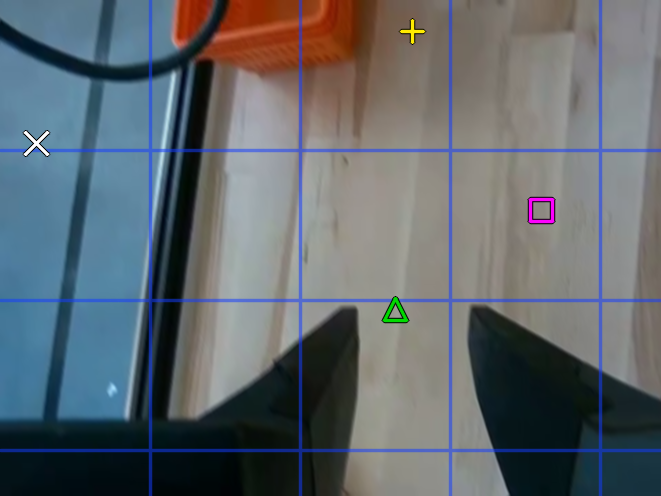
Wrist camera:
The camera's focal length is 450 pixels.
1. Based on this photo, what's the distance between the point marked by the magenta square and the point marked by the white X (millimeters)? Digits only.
2163
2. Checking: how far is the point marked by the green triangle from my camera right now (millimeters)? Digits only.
295
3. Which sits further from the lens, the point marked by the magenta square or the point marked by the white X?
point marked by the white X
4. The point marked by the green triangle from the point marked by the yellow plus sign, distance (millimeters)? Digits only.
193
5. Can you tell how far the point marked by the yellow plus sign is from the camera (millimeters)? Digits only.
307
